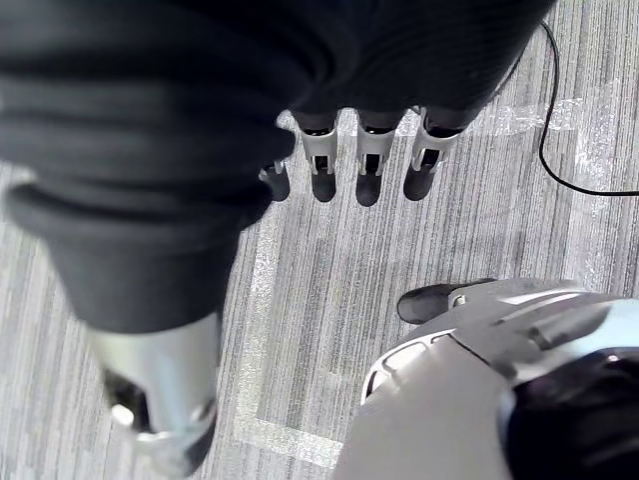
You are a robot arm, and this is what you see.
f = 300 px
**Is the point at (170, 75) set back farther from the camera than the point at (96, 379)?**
no

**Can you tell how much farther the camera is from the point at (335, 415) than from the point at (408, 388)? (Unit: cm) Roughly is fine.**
44 centimeters

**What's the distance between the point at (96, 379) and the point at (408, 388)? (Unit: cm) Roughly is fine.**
88 centimeters

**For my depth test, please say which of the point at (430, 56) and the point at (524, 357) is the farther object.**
the point at (524, 357)

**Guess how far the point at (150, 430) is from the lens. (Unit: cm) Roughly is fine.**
7 centimeters

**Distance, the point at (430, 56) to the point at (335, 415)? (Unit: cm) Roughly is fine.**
64 centimeters

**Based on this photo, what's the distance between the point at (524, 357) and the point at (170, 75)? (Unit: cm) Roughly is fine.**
16 centimeters

